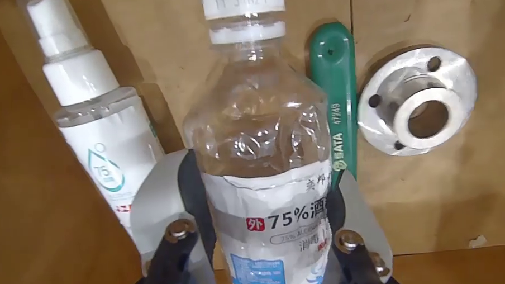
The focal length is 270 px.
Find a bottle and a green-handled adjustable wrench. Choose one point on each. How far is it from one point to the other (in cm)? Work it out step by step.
Bottle: at (103, 121), depth ≈ 11.8 cm
Green-handled adjustable wrench: at (332, 51), depth ≈ 12.2 cm
Offset in the image plane ≈ 10.9 cm
Depth offset = 12.2 - 11.8 = 0.4 cm
Total distance = sqrt(offset in the image plane^2 + depth offset^2) = sqrt(10.9^2 + 0.4^2) = 10.9 cm
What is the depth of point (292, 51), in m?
0.131
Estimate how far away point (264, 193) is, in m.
0.093
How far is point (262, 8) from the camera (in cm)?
8.0
